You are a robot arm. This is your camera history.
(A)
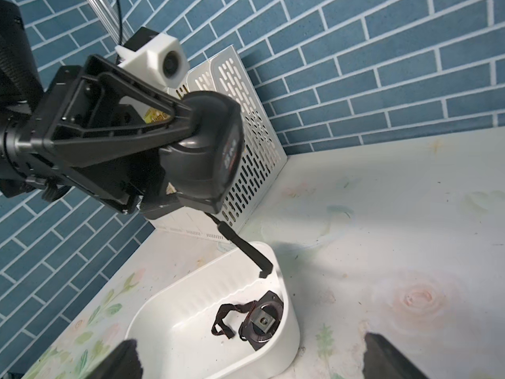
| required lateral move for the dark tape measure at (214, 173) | Left |
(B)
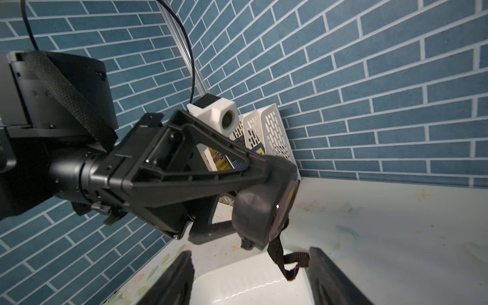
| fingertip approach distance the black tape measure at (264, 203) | 2.3 cm |
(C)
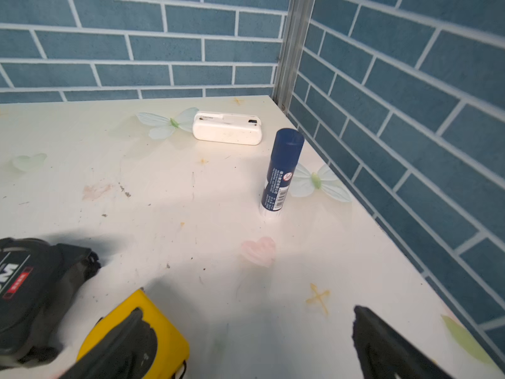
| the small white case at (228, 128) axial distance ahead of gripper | 26.6 cm |
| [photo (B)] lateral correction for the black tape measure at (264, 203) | Right |
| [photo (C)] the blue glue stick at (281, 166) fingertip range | 13.2 cm |
